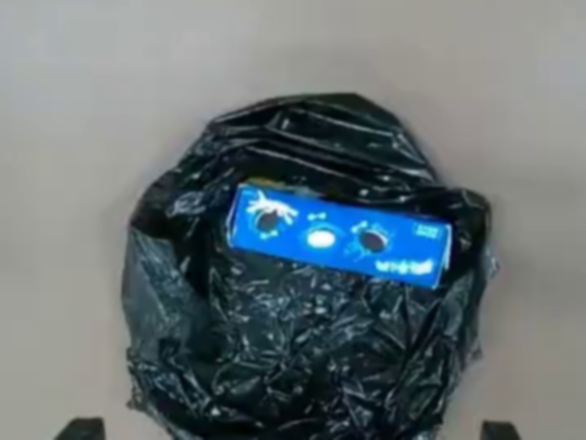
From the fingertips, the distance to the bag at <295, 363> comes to eighteen inches.
